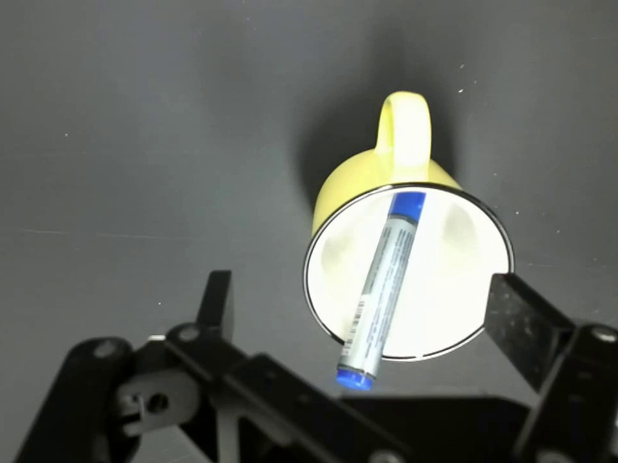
What's the z-distance of the mug near (x=353, y=182) from the camera? Tell me briefly.
The camera is 23.8 centimetres from the mug near (x=353, y=182).

Is the pen near (x=384, y=287) more in the foreground than point (x=480, y=47)? Return a boolean.
true

Is point (x=183, y=41) at less than 18 centimetres from the camera? Return a boolean.
false

How far away from the viewer does point (x=464, y=27) sit? Tell me briefly.
Depth: 26.2 centimetres.

distance the mug near (x=353, y=182) and the pen near (x=384, y=287)
Tell me briefly.
Roughly 5.5 centimetres in a straight line.

Please estimate how far point (x=502, y=163) lies from point (x=480, y=47). Tell me briefly.
About 6.9 centimetres, straight-line.

What is the distance between point (x=568, y=65) and point (x=140, y=328), measured point to point? Tell me briefly.
About 32.8 centimetres.

